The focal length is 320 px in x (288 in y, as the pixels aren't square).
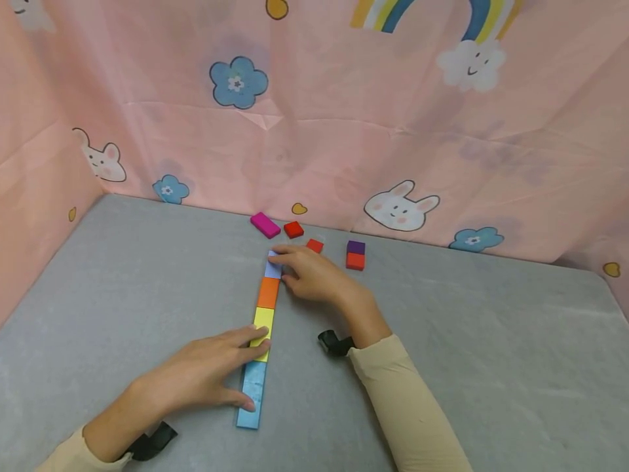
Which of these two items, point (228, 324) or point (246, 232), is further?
point (246, 232)

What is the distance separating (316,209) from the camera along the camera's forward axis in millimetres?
626

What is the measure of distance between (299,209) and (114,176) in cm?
38.4

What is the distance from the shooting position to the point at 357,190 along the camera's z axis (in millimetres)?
588

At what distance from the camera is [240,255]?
573 mm

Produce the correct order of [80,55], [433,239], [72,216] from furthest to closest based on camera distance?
[433,239] > [72,216] > [80,55]

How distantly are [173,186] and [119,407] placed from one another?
0.44m

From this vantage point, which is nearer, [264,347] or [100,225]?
[264,347]

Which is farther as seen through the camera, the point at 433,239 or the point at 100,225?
the point at 433,239

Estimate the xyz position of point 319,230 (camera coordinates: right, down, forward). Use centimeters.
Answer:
(0.9, -1.2, 64.2)

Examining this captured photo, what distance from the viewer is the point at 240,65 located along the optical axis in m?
0.43

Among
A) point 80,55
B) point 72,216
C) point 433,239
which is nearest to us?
point 80,55

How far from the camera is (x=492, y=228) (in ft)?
2.10

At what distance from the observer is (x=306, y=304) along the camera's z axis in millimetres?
528

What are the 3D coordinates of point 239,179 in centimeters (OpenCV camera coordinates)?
(-14.0, -11.9, 58.3)

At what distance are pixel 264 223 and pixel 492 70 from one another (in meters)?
0.42

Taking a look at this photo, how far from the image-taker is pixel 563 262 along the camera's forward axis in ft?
2.31

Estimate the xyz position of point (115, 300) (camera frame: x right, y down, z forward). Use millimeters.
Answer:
(-322, 117, 472)

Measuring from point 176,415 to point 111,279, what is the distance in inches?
10.24

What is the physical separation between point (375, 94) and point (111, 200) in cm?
53.7

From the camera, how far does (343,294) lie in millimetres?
448

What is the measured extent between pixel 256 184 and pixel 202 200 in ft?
0.42

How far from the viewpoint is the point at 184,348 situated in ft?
1.24
